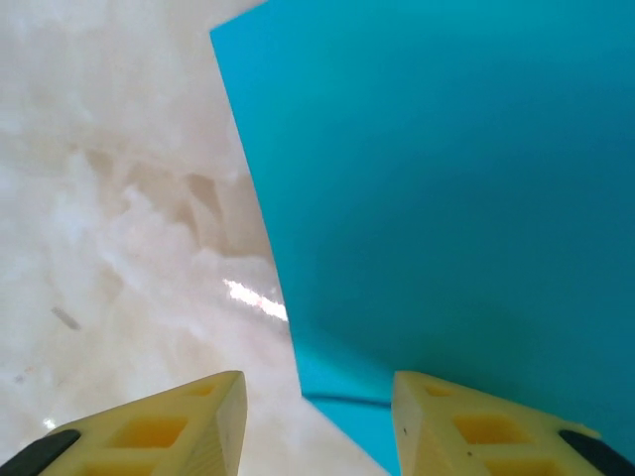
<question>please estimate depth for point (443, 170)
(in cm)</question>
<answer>Approx. 8.1 centimeters</answer>
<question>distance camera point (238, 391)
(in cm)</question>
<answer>Approx. 8.7 centimeters</answer>
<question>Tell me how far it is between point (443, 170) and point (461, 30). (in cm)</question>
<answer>Approx. 2.7 centimeters</answer>
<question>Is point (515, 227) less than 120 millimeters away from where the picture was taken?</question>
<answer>Yes</answer>
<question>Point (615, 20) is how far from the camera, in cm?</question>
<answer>Approx. 7.0 centimeters</answer>
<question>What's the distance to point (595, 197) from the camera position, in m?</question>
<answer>Approx. 0.074 meters</answer>
